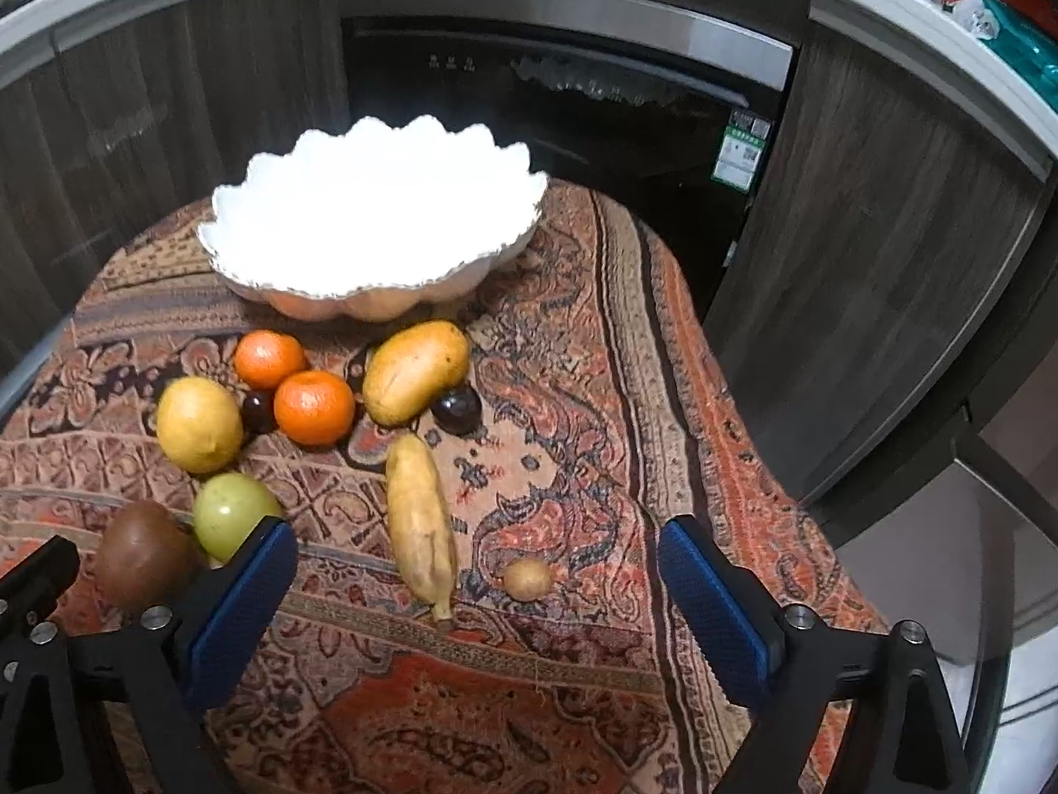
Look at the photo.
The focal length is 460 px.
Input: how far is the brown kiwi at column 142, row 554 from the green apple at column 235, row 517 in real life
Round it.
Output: Somewhere around 6 cm.
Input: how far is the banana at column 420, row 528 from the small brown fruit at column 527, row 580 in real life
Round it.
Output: Somewhere around 6 cm.
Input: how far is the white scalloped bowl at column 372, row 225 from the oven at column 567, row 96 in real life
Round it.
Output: Somewhere around 27 cm.
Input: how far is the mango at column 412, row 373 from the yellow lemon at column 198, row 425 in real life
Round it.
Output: Somewhere around 13 cm.
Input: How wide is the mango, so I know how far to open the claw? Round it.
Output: I'd put it at 5 cm.
